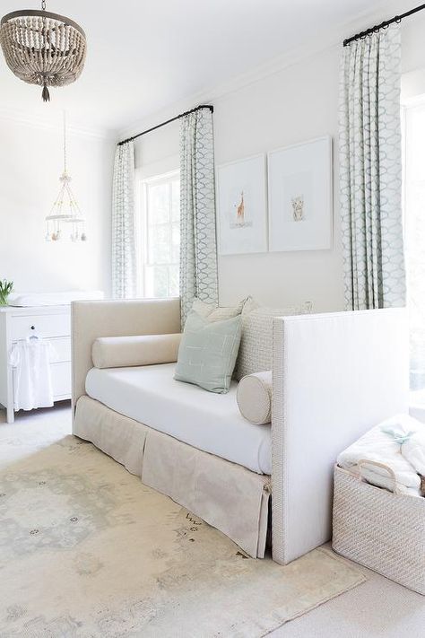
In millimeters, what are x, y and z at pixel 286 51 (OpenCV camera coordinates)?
(460, -1660, 3170)

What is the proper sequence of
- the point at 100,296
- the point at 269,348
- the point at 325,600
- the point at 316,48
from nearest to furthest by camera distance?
the point at 325,600
the point at 269,348
the point at 316,48
the point at 100,296

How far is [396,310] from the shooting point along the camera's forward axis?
228 cm

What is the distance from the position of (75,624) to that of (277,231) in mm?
2457

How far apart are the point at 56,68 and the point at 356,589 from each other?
7.23 feet

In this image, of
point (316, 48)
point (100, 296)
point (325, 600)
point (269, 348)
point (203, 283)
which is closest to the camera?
point (325, 600)

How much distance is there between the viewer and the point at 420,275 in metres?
2.69

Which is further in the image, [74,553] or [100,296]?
[100,296]

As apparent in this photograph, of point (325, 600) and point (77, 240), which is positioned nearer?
point (325, 600)

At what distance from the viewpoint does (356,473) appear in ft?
6.09

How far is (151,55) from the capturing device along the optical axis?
126 inches

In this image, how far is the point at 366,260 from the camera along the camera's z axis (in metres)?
2.68

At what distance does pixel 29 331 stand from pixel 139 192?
67.3 inches

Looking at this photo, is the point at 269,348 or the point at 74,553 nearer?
the point at 74,553

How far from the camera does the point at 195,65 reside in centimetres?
340

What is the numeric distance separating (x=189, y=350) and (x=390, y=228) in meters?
1.21

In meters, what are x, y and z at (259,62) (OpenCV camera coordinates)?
(0.31, -1.67, 3.33)

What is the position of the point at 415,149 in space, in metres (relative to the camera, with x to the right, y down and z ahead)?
(1.07, -0.90, 2.70)

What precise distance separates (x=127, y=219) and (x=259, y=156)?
1724mm

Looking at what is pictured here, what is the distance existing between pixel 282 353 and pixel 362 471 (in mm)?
513

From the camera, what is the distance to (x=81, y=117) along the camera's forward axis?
14.4 ft

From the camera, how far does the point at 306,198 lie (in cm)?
310

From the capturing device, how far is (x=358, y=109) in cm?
268
